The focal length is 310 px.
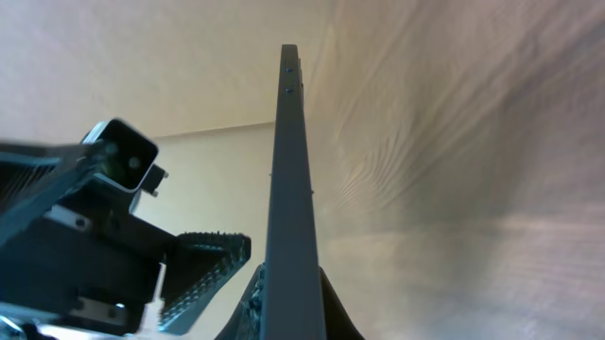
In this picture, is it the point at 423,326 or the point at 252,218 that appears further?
the point at 252,218

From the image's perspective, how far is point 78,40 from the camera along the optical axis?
0.48m

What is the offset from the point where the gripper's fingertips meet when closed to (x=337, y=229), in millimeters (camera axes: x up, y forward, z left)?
(-111, 651, -93)

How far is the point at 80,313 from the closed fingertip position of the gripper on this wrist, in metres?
0.14

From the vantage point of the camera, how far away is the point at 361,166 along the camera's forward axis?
20.40 inches

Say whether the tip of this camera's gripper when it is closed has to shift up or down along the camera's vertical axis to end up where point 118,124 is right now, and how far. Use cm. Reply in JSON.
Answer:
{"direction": "up", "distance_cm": 6.6}

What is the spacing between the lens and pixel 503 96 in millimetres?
223

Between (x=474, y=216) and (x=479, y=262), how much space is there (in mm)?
43

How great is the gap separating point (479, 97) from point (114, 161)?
0.915ft

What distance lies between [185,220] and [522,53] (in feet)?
2.84

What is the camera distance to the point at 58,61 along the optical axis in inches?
20.23

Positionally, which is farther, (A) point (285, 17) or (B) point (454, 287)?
(A) point (285, 17)

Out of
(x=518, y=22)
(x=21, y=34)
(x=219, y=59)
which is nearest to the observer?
(x=518, y=22)

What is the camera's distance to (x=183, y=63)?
1.906ft

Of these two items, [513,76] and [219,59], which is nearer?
[513,76]

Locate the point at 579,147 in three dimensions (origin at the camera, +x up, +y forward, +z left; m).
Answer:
(0.013, 0.180, -0.166)

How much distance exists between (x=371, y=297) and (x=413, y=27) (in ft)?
1.60

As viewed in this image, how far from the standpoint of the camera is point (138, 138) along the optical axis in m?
0.23

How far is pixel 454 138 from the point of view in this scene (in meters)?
0.28

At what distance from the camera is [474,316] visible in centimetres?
30.4

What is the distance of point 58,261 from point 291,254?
15.8 centimetres

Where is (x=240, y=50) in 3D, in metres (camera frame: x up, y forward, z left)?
(0.222, 0.575, 0.111)

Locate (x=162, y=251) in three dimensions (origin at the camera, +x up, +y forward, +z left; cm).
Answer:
(-5.9, 21.6, 9.7)

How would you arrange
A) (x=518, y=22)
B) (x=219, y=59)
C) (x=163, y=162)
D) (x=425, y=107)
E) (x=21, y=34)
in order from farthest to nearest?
(x=163, y=162)
(x=219, y=59)
(x=21, y=34)
(x=425, y=107)
(x=518, y=22)

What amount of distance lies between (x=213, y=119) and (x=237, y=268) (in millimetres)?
710

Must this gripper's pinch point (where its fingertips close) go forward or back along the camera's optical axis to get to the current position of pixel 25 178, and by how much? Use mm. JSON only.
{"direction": "forward", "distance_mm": 29}

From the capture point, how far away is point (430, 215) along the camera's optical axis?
345 mm
